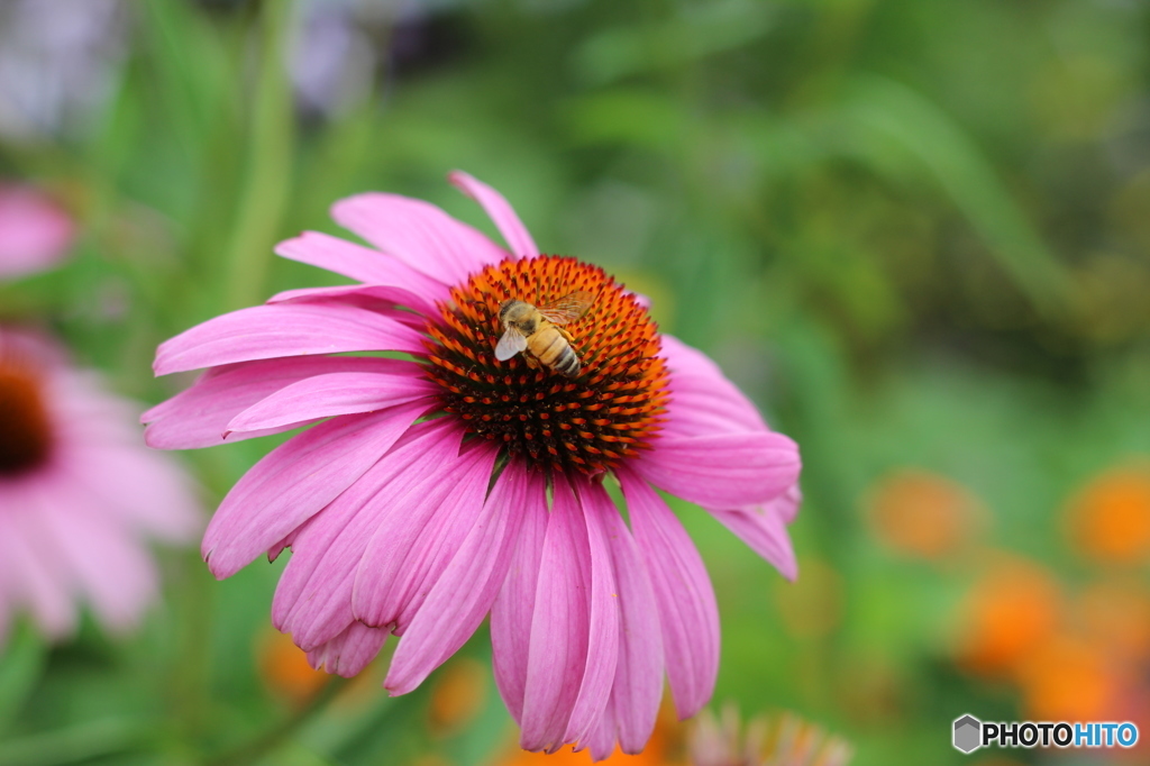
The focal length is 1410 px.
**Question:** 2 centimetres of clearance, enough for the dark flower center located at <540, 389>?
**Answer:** Nope.

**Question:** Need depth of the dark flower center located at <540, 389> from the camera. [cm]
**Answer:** 20.0 centimetres.

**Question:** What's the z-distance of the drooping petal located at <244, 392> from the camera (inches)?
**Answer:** 7.1 inches.

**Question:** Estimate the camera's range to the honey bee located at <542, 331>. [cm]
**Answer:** 19.5 centimetres.

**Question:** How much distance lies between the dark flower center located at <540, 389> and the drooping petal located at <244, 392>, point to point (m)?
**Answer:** 0.042 metres.

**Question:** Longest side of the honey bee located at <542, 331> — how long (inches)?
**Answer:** 0.6 inches.

